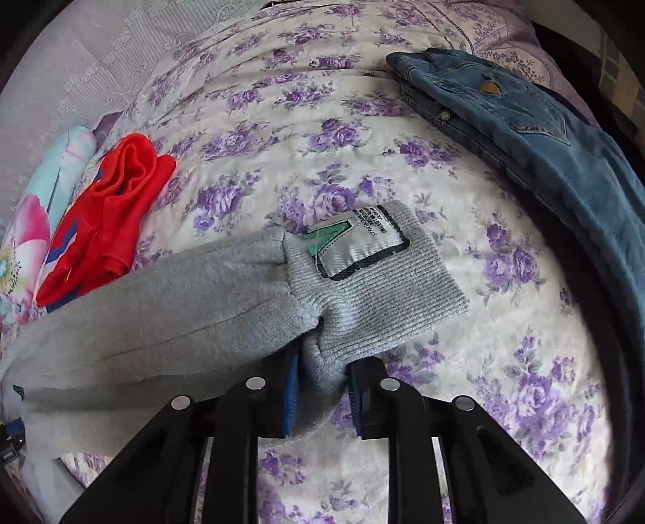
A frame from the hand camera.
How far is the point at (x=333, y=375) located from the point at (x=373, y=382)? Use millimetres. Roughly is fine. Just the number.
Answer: 18
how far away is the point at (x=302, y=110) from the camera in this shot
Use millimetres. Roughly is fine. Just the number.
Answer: 207
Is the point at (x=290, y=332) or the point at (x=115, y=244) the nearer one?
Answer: point at (x=290, y=332)
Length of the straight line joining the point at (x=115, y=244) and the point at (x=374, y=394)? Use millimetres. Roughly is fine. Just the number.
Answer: 203
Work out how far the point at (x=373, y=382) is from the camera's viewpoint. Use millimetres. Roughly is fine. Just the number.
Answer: 79
